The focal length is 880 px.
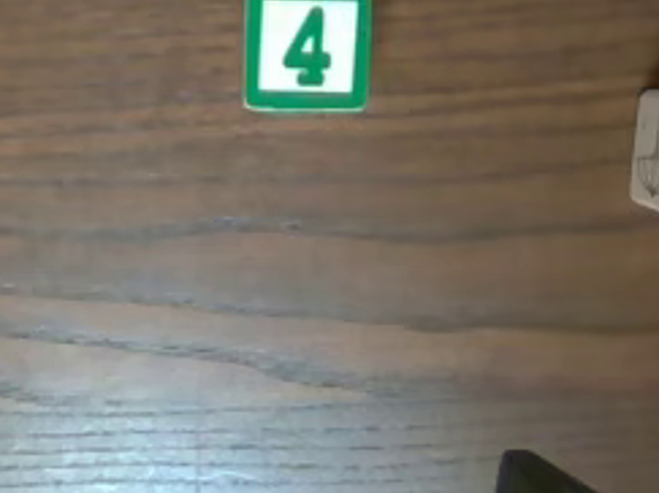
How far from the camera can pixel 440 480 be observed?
10.78 inches

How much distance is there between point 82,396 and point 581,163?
0.518 feet

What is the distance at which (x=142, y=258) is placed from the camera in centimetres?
25.6

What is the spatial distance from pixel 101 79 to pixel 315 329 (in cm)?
9.6

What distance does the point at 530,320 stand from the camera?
10.47 inches

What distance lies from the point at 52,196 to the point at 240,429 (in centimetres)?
9.0

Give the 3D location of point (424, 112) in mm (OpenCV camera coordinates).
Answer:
(25, -37, 252)

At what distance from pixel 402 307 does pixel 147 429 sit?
0.278 feet

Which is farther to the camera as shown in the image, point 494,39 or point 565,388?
point 565,388

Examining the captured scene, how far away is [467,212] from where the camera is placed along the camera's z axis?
0.849 ft

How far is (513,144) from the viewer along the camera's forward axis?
0.256 metres

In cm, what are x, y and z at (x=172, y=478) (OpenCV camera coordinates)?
(-4.9, 7.2, 26.9)

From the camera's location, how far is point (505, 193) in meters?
0.258

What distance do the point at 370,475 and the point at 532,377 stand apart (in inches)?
2.15

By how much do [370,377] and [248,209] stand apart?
0.061m

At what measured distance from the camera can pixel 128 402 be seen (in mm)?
264

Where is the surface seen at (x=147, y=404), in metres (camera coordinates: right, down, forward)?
(-0.055, 0.048, 0.264)

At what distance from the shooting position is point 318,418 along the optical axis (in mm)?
268

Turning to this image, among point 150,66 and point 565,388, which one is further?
point 565,388

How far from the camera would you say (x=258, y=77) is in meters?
0.218
